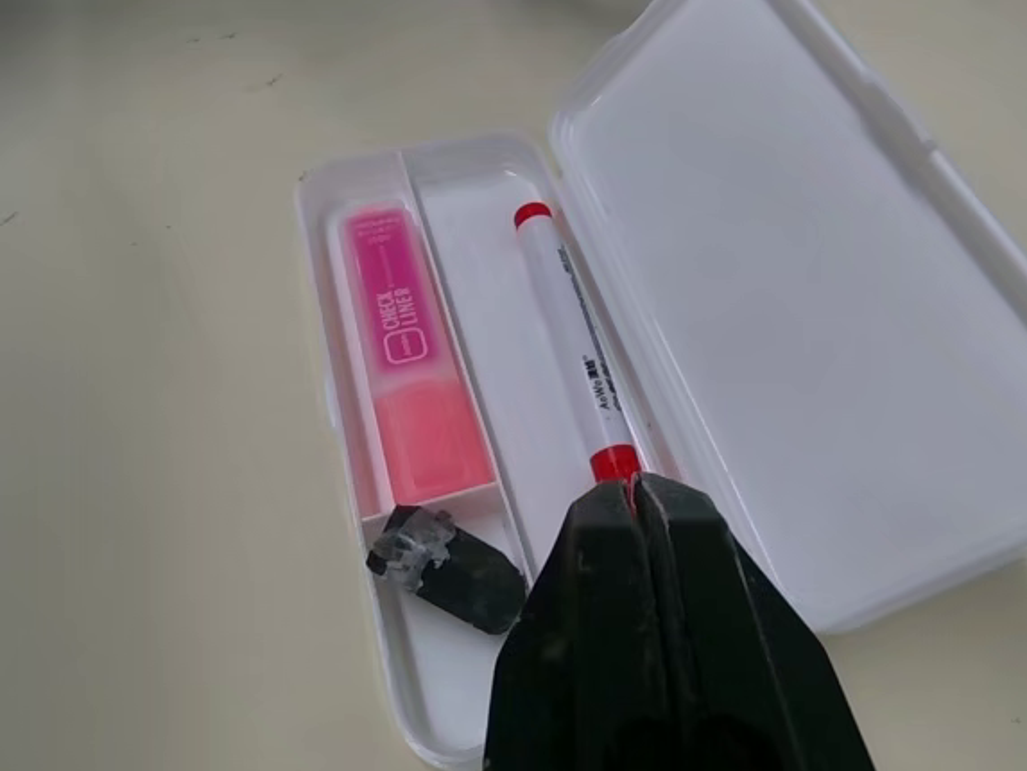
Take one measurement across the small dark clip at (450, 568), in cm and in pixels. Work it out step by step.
True size ~ 1.9 cm
Edges: (431, 605), (469, 535)
Size in pixels = sqrt((469 - 431)**2 + (605 - 535)**2) = 80 px
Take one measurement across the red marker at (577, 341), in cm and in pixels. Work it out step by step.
True size ~ 1.3 cm
Edges: (554, 349), (597, 336)
Size in pixels = sqrt((597 - 554)**2 + (349 - 336)**2) = 45 px
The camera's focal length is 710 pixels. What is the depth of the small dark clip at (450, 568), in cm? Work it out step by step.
Distance from the camera = focal length * true size / size in pixels = 710 * 1.9 / 80 = 16.9 cm
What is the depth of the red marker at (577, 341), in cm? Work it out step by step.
Distance from the camera = focal length * true size / size in pixels = 710 * 1.3 / 45 = 20.5 cm
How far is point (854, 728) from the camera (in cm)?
6.0
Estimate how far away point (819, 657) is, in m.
0.065
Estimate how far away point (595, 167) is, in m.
0.241
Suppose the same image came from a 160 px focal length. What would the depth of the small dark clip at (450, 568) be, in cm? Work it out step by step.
Distance from the camera = focal length * true size / size in pixels = 160 * 1.9 / 80 = 3.8 cm
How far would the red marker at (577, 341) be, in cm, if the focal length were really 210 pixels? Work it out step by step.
Distance from the camera = focal length * true size / size in pixels = 210 * 1.3 / 45 = 6.1 cm
